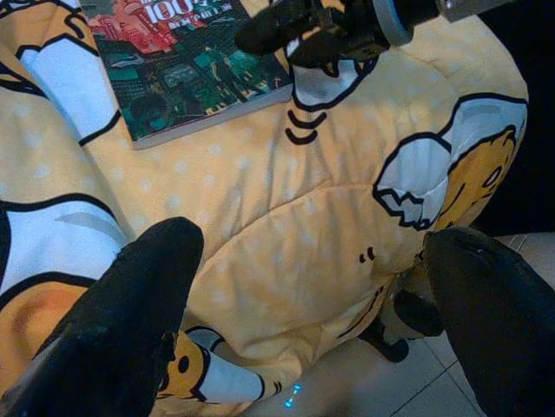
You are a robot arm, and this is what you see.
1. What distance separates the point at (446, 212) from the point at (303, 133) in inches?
8.7 inches.
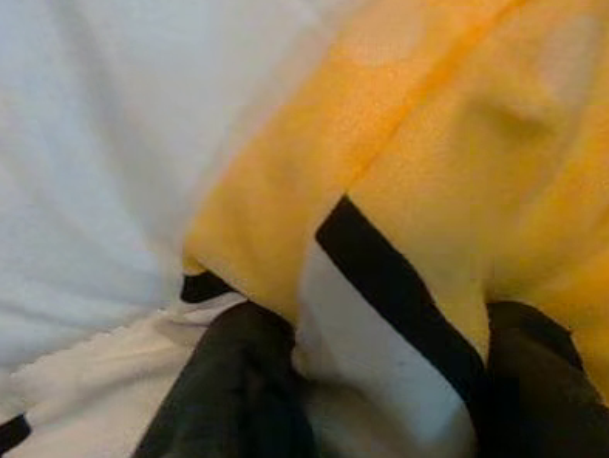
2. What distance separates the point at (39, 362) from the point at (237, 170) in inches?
2.5 inches.
